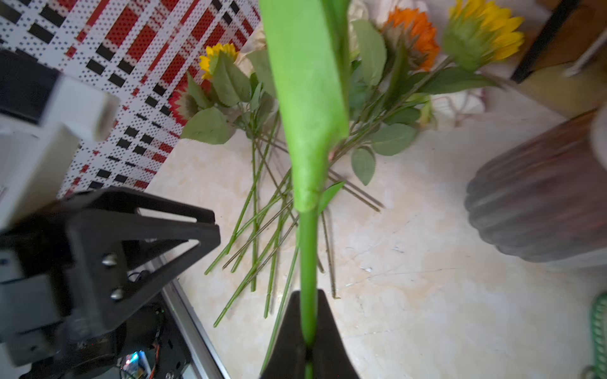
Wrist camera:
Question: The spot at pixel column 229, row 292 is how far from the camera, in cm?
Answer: It's about 35.1 cm away.

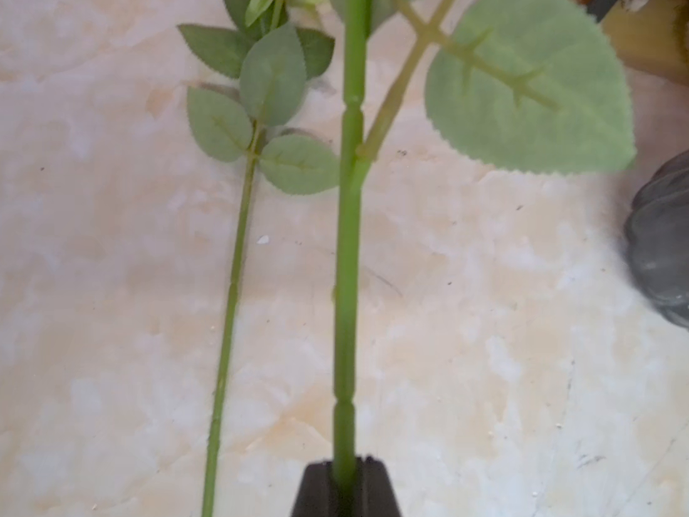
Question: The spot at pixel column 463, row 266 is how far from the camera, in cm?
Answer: It's about 25.0 cm away.

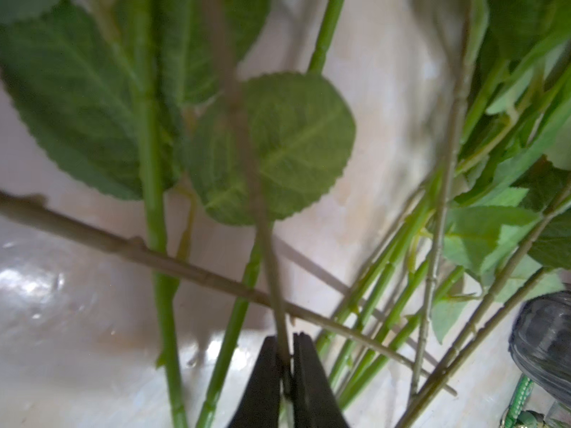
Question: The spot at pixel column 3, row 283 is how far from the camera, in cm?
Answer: It's about 6.3 cm away.

